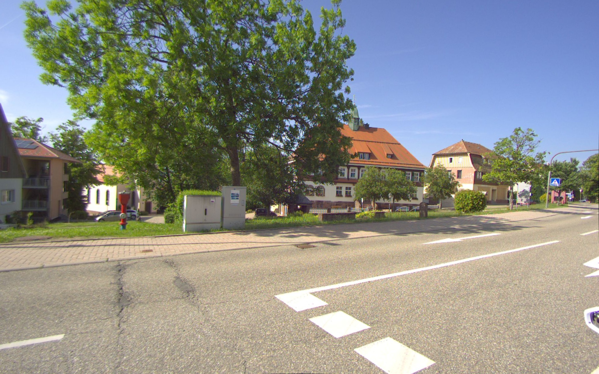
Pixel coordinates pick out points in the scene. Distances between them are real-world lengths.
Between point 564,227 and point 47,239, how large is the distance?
697 inches

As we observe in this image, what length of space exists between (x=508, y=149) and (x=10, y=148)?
4555cm

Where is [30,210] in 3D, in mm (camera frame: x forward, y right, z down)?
(39750, -35073, 2669)

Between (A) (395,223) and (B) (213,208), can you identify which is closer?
(B) (213,208)

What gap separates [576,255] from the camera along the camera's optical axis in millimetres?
7048

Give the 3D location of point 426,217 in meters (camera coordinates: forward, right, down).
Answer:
(14.74, 5.98, 1.32)

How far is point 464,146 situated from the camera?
66984 mm

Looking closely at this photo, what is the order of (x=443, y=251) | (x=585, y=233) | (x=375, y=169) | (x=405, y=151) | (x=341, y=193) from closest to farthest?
(x=443, y=251) < (x=585, y=233) < (x=375, y=169) < (x=341, y=193) < (x=405, y=151)

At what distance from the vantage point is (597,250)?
775 cm

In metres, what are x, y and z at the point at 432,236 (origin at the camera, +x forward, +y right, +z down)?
(9.49, 4.05, 1.40)

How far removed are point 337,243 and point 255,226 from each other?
3244 millimetres

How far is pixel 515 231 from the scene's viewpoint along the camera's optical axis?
36.5ft

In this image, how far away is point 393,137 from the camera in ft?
221

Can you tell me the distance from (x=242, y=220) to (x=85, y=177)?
69.5 metres

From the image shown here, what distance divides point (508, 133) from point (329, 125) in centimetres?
2070

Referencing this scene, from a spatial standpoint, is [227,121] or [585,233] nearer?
[227,121]

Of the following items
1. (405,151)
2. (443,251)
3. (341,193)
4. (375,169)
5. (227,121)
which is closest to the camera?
(443,251)

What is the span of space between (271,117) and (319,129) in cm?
263

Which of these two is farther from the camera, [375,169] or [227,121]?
[375,169]

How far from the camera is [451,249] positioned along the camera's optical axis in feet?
24.6

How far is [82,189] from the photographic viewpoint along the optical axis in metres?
69.1

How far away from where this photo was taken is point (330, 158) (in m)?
12.6

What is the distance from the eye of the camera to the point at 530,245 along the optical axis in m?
8.21
